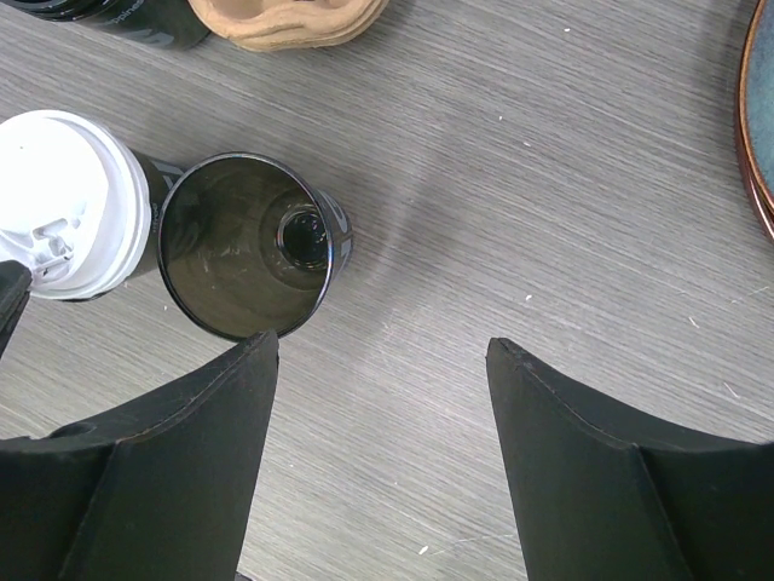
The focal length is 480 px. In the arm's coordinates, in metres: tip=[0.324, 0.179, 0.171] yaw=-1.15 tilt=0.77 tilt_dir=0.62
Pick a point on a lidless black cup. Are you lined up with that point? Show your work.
Lidless black cup: pixel (256, 242)
Going straight down, the gripper lands at: (429, 288)
Error right in the image ≈ -0.109 m
Error up in the image ≈ 0.027 m
Image right, in the arm's axes = (cos(yaw), sin(yaw)) = (cos(-1.15), sin(-1.15)) = (0.408, -0.913)
Image up, in the arm's axes = (-sin(yaw), cos(yaw)) = (0.913, 0.408)
Move = error right * image right + error up * image up = -0.109 * (0.408, -0.913) + 0.027 * (0.913, 0.408) = (-0.020, 0.111) m
Target = tip + move = (0.324, 0.179) + (-0.020, 0.111) = (0.304, 0.290) m
Length of the move = sqrt((-0.020)^2 + 0.111^2) = 0.113 m
Lined up (within 0.02 m)? 0.113 >= 0.02, so no
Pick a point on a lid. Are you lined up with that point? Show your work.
Lid: pixel (55, 184)
Going straight down, the gripper lands at: (429, 288)
Error right in the image ≈ -0.168 m
Error up in the image ≈ 0.056 m
Image right, in the arm's axes = (cos(yaw), sin(yaw)) = (cos(-1.15), sin(-1.15)) = (0.408, -0.913)
Image up, in the arm's axes = (-sin(yaw), cos(yaw)) = (0.913, 0.408)
Move = error right * image right + error up * image up = -0.168 * (0.408, -0.913) + 0.056 * (0.913, 0.408) = (-0.017, 0.176) m
Target = tip + move = (0.324, 0.179) + (-0.017, 0.176) = (0.307, 0.355) m
Length of the move = sqrt((-0.017)^2 + 0.176^2) = 0.177 m
Lined up (within 0.02 m)? 0.177 >= 0.02, so no
